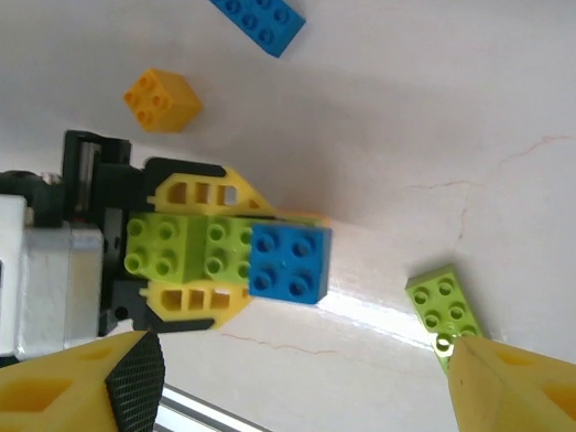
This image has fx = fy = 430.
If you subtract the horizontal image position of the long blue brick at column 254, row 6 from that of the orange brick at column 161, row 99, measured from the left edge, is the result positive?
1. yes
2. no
2.
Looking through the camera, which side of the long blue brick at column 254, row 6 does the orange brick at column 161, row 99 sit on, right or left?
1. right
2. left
2.
